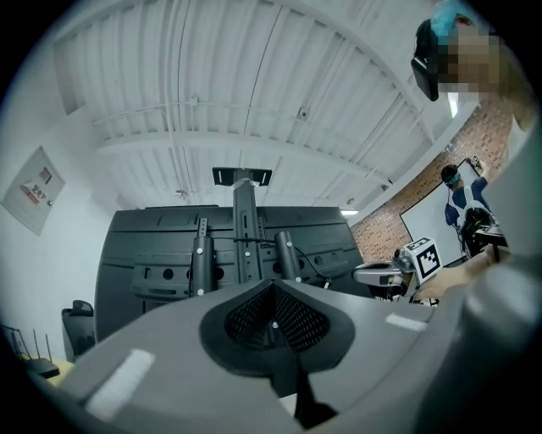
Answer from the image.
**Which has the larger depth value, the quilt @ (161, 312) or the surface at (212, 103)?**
I don't see a quilt.

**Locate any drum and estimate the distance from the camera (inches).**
I can't find the drum in this picture.

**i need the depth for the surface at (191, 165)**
roughly 61.6 inches

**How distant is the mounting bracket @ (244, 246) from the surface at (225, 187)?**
roughly 76.8 inches

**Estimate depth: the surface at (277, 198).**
roughly 102.7 inches

